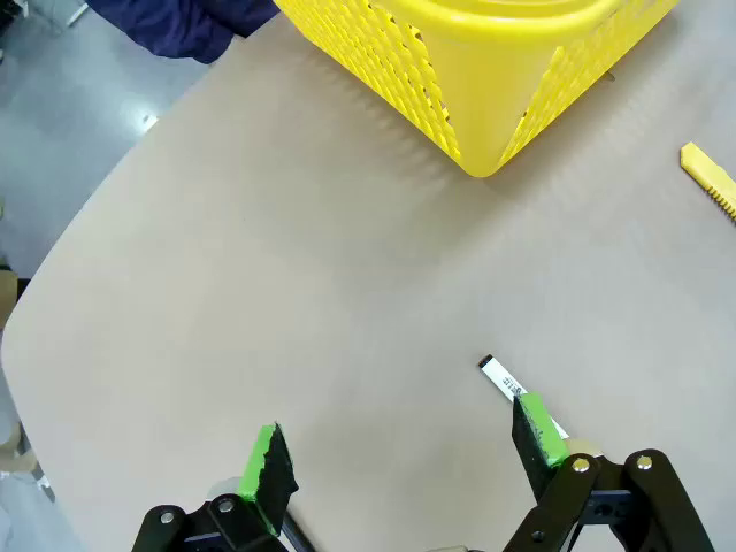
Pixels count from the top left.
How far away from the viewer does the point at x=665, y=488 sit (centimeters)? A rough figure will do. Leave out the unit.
7
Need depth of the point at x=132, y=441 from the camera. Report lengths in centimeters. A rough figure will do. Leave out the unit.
28
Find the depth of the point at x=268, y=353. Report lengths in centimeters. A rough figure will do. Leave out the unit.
26
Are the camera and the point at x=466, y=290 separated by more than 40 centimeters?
no
